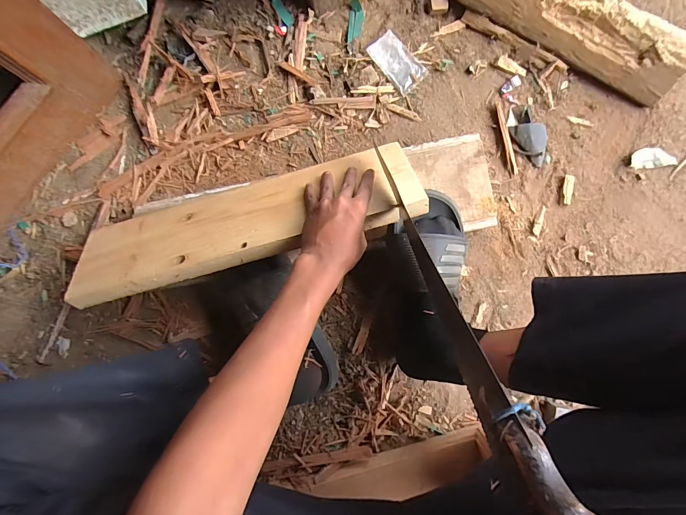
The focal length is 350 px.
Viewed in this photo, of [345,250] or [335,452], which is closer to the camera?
[345,250]

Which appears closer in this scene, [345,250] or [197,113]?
[345,250]

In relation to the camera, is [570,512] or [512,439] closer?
[570,512]

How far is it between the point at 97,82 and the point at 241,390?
23.91 inches

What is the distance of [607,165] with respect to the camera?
565 mm

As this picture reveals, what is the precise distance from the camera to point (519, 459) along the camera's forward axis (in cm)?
21.9

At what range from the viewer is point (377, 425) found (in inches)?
21.61

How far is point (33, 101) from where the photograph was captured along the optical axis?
530 mm

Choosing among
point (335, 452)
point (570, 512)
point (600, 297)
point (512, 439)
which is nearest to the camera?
point (570, 512)

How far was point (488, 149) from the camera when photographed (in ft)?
1.90

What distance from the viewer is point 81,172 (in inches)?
24.03

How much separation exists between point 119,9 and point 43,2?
9.3 cm

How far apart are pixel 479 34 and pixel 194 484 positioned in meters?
0.71

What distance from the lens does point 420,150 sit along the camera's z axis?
524mm

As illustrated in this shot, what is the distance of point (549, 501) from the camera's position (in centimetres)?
20.1

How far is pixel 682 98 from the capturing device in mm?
556

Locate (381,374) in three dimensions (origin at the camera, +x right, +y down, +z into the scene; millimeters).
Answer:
(60, 181, 545)

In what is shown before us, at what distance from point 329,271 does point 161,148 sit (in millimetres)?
421

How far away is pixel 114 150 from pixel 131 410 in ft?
1.59

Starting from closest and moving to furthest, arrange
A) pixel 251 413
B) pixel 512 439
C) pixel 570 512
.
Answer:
1. pixel 570 512
2. pixel 512 439
3. pixel 251 413

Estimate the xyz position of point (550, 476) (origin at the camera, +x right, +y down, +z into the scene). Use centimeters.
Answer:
(12.4, 13.0, 21.1)

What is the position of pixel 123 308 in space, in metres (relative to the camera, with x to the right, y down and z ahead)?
(-0.365, 0.084, 0.588)

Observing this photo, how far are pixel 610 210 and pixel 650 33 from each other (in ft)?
0.85
